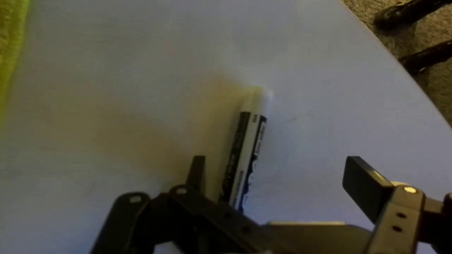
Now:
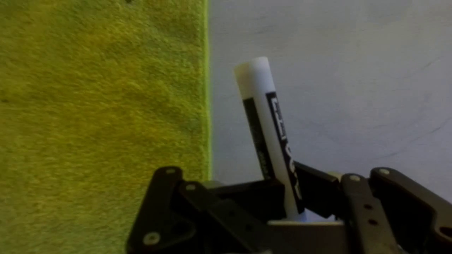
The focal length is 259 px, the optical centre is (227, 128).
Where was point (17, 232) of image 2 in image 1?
out of view
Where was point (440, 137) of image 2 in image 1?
[293, 200]
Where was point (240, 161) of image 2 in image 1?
[30, 197]
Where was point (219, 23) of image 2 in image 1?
[43, 17]
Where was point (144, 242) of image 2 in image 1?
on the gripper
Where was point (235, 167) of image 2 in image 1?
[20, 204]
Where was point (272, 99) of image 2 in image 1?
moved
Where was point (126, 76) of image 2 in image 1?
out of view
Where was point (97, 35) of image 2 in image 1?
out of view
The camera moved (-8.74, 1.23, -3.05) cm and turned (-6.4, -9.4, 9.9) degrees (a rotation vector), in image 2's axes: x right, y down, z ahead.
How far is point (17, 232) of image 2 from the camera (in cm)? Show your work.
In image 1: out of view, so can't triangulate
Depth ≈ 18.1 cm
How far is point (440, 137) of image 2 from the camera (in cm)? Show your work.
In image 1: (293, 200)
Lens distortion: small
Corrected for the turn = (293, 200) rotated by (6.4, 9.4, -9.9) degrees = (348, 157)
Parallax in x = 348 - 440 = -92 px
Pixels from centre = 348 - 227 = 121 px
Depth = (focal length * move right - pixels from centre * move ahead) / parallax = (259 * (-8.74) - 121 * (-3.05)) / (-92) = (-2263.66 - (-369.05)) / (-92) = -1894.61 / (-92) = 20.6 cm
